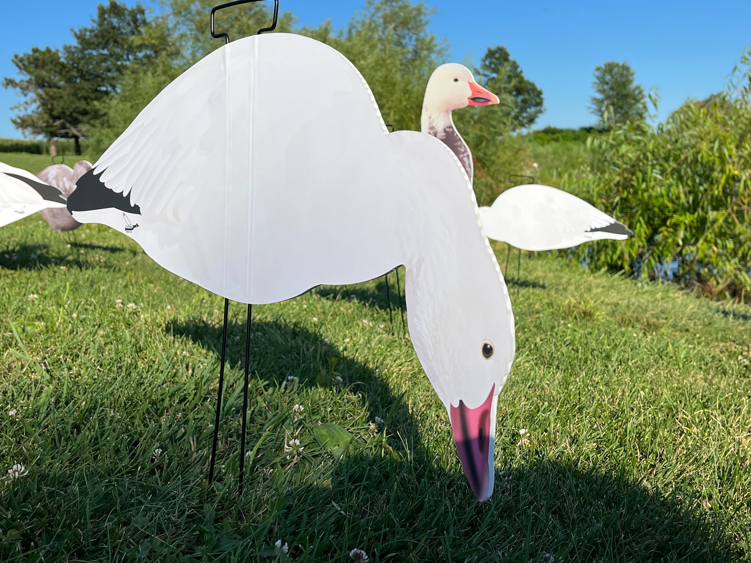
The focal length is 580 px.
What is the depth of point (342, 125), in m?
0.661
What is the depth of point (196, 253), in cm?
67.8
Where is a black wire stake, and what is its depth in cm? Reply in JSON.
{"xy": [219, 395], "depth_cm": 77.2}
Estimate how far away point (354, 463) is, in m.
0.844
